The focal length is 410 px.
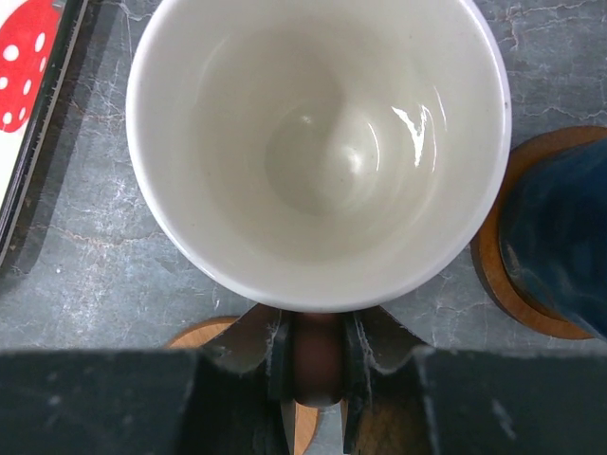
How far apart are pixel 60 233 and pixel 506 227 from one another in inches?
8.69

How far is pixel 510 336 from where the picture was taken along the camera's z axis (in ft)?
0.705

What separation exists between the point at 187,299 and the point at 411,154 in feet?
0.472

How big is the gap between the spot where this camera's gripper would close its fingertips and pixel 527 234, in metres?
0.095

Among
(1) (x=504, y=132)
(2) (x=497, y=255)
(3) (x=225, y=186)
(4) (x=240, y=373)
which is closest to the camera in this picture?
(4) (x=240, y=373)

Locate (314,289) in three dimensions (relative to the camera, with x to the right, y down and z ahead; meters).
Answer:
(0.003, 0.014, 0.092)

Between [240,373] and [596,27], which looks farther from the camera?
[596,27]

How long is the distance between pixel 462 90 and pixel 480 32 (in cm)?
1.3

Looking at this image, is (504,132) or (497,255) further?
(497,255)

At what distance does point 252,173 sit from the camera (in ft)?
0.415

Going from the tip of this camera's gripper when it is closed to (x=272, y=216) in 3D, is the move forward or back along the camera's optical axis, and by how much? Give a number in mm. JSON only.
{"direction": "back", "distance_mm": 26}

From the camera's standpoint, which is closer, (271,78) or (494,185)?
(494,185)

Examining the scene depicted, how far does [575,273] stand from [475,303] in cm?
7.9

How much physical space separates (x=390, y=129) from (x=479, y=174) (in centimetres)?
3.8

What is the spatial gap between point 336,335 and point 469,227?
0.135 ft

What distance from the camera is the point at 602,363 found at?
3.3 centimetres

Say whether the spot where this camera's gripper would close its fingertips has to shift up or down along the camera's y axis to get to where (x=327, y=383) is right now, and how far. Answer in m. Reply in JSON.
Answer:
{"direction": "down", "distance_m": 0.021}

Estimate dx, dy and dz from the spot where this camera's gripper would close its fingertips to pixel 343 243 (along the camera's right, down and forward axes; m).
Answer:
(0.006, -0.013, -0.033)

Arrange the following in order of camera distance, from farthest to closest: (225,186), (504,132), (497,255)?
(497,255), (225,186), (504,132)

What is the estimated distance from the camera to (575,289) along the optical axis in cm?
14.2

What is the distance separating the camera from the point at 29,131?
0.190 metres

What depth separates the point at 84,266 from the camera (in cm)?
21.1

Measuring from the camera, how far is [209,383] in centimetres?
4.1

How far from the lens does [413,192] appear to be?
0.113m

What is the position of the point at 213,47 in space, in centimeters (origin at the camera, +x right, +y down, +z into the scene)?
(-2.1, -4.3, 9.9)

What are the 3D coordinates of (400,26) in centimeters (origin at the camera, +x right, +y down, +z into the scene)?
(2.3, -4.9, 9.7)

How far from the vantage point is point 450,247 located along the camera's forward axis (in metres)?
0.088
